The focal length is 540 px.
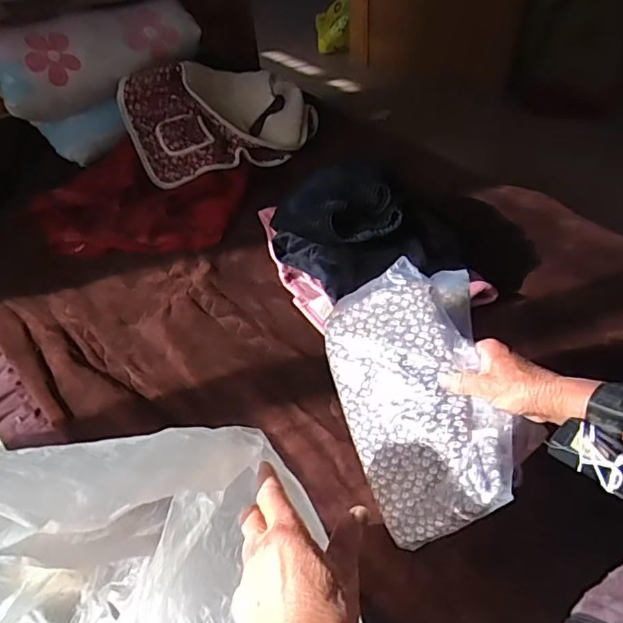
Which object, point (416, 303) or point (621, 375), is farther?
point (621, 375)

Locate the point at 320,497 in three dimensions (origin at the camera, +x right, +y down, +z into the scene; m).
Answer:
(0.014, 0.289, 0.861)

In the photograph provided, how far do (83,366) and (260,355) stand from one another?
0.360 metres

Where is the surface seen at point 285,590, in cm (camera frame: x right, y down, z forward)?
(-1.7, 18.1, 36.3)

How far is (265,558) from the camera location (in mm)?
385

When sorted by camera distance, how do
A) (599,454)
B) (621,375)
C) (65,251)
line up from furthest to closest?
(65,251), (621,375), (599,454)

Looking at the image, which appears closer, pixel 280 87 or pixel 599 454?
pixel 599 454

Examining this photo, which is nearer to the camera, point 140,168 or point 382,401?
point 382,401

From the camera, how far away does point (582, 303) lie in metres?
1.099

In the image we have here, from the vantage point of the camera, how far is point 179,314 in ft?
3.889

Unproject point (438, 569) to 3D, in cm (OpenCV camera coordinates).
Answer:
(18.5, 37.5, 80.3)

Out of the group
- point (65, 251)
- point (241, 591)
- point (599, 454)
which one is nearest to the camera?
point (241, 591)

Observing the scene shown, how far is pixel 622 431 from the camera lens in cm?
48.5

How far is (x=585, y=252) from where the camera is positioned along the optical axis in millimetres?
1163

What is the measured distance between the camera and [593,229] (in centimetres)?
122.6

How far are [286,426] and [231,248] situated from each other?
1.707 ft

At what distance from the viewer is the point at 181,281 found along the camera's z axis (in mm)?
1251

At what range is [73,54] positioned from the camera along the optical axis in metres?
1.483

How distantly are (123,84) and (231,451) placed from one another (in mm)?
1395

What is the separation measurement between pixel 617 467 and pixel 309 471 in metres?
0.524

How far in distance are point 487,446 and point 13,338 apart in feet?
3.373

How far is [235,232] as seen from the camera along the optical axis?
1.327 metres

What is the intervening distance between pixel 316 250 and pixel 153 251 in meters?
0.481
